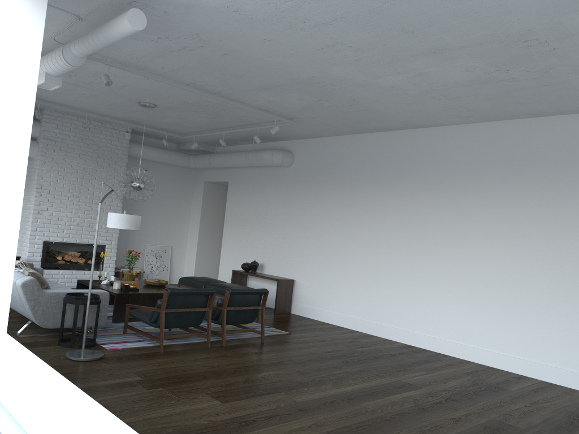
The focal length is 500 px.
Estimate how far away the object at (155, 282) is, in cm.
796.2
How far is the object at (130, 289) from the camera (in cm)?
714.0
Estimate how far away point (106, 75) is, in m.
5.709
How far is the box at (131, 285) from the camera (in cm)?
729.4
